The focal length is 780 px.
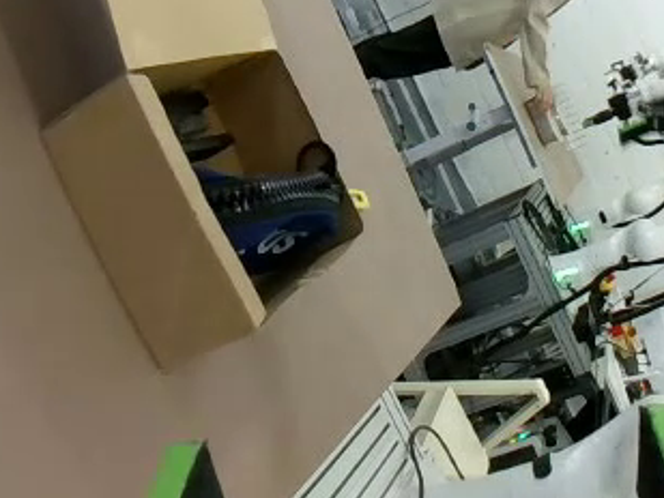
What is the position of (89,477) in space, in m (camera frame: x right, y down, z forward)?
(-0.144, 0.134, 0.431)

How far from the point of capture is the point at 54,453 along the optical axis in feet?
1.361

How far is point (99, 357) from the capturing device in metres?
0.478

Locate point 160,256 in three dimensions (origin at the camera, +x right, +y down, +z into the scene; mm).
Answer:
(-111, 5, 496)

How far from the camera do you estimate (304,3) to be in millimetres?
1029

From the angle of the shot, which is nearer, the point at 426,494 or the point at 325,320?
the point at 325,320

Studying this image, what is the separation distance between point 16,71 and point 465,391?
123.4 cm

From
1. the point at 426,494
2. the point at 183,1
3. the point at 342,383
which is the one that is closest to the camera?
the point at 183,1

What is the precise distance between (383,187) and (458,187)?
301.6 cm

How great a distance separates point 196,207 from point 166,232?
0.090 ft

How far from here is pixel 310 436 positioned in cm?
65.4

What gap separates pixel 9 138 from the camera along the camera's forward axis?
1.545ft

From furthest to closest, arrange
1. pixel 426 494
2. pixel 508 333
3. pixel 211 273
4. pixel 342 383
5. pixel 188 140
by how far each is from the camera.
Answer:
pixel 508 333, pixel 426 494, pixel 342 383, pixel 188 140, pixel 211 273

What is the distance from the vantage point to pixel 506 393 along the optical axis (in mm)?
1537

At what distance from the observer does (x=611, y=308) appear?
2.852 meters

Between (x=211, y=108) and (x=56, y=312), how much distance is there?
11.84 inches

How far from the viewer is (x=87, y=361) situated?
467 millimetres

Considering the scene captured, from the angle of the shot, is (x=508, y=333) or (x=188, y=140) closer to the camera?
(x=188, y=140)

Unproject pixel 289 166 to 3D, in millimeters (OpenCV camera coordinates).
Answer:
(-39, -74, 701)

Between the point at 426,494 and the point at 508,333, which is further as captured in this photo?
the point at 508,333

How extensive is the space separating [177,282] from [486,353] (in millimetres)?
2405

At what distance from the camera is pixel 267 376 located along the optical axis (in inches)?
25.00

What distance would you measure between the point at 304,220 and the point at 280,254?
0.042 meters
